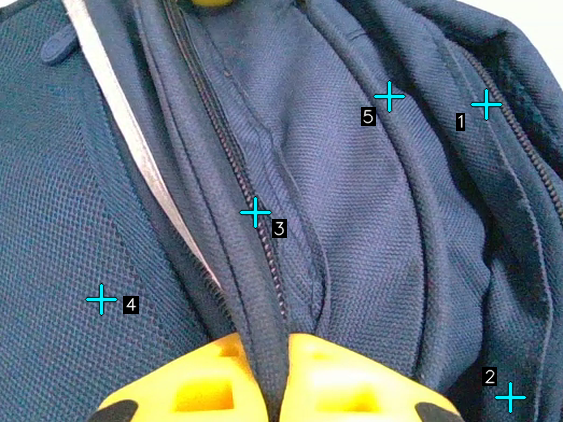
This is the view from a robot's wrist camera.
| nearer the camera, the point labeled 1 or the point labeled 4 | point labeled 4 |
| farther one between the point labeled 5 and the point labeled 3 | point labeled 5 |
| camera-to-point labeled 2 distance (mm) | 122 |
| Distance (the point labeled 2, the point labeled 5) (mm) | 98 |
